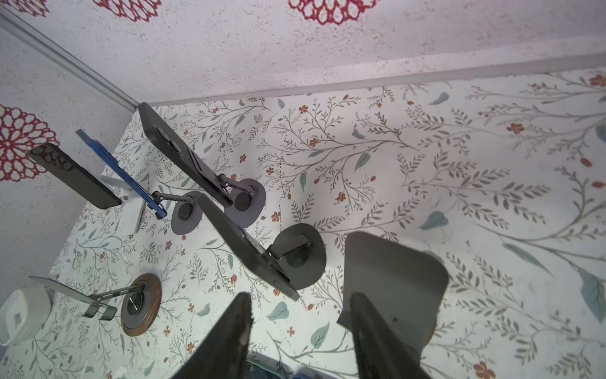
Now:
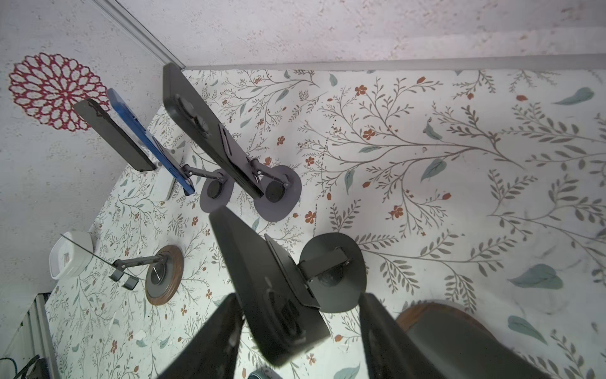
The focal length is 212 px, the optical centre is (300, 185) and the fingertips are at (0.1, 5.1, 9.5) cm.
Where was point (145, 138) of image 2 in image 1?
[119, 168]
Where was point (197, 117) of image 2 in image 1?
[171, 141]
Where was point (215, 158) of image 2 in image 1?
[189, 173]
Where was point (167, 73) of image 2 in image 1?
[142, 107]
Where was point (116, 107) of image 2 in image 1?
[90, 144]
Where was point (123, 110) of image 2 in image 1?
[97, 146]
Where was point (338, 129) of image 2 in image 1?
[290, 142]
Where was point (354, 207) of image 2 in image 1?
[310, 200]
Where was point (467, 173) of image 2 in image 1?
[384, 159]
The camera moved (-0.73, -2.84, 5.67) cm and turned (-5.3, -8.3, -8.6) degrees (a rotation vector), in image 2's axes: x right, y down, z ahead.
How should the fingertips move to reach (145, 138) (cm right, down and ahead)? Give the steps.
Same point in image 1: (119, 168)
Lens distortion: small
Corrected for the turn = (119, 168) rotated by (5.3, 8.3, 8.6) degrees = (169, 128)
Disparity in x = 169 - 145 = 24 px
Pixels from centre = 169 - 300 = -131 px
Depth = (focal length * move right - pixels from centre * move ahead) / disparity = (212 * (-0.73) - (-131) * 5.67) / 24 = (-154.76 - (-742.77)) / 24 = 588.01 / 24 = 24.5 cm
Right of the camera: about -17.9 cm
Down from the camera: about -5.1 cm
Offset = (right, down, depth) - fingertips = (-17.9, -5.1, 24.5) - (0.1, 5.1, 9.5) = (-18.0, -10.2, 15.0) cm
Would the fingertips close on that exact spot? no
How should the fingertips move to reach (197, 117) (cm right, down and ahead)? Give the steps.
Same point in image 1: (171, 141)
Lens distortion: small
Corrected for the turn = (171, 141) rotated by (5.3, 8.3, 8.6) degrees = (216, 108)
Disparity in x = 216 - 197 = 19 px
Pixels from centre = 216 - 300 = -84 px
Depth = (focal length * move right - pixels from centre * move ahead) / disparity = (212 * (-0.73) - (-84) * 5.67) / 19 = (-154.76 - (-476.28)) / 19 = 321.52 / 19 = 16.9 cm
Right of the camera: about -8.2 cm
Down from the camera: about -5.1 cm
Offset = (right, down, depth) - fingertips = (-8.2, -5.1, 16.9) - (0.1, 5.1, 9.5) = (-8.3, -10.2, 7.4) cm
Would the fingertips close on that exact spot? no
